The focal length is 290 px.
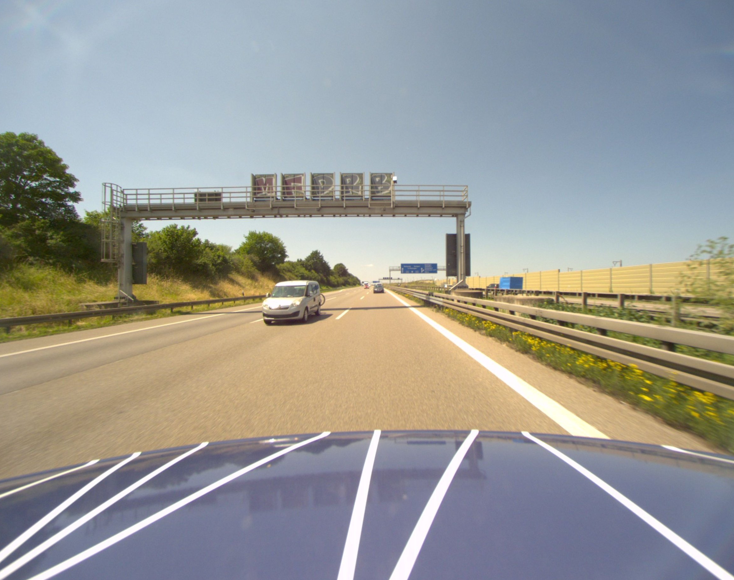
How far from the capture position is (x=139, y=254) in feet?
62.3

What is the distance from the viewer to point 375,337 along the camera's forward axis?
8986 mm

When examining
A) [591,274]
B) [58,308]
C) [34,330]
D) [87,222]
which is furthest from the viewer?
[591,274]

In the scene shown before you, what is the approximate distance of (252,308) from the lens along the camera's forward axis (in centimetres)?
2321

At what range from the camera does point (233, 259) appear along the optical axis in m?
44.6

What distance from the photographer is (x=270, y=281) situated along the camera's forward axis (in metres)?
51.5

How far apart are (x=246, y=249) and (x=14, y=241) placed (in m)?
38.6

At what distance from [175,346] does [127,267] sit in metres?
13.9

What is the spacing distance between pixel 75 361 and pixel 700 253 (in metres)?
13.5

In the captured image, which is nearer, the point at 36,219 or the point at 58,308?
the point at 58,308

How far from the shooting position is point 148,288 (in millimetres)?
23950

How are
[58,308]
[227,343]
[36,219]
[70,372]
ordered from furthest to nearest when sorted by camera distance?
1. [36,219]
2. [58,308]
3. [227,343]
4. [70,372]

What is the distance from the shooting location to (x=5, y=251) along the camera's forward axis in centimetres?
1755

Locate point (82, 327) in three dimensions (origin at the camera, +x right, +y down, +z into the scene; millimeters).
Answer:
(-12518, 1639, 13224)

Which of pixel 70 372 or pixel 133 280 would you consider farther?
pixel 133 280

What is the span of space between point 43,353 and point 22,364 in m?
1.46

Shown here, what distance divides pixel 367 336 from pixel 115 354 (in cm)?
686

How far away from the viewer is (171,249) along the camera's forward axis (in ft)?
98.6

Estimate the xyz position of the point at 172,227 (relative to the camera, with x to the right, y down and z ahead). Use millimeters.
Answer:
(-19311, -6283, 29462)

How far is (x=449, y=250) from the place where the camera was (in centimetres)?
1800

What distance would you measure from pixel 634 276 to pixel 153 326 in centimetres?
4251

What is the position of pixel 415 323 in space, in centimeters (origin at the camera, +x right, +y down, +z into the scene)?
(191, 133, 1130)

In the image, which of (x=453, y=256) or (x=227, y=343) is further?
(x=453, y=256)
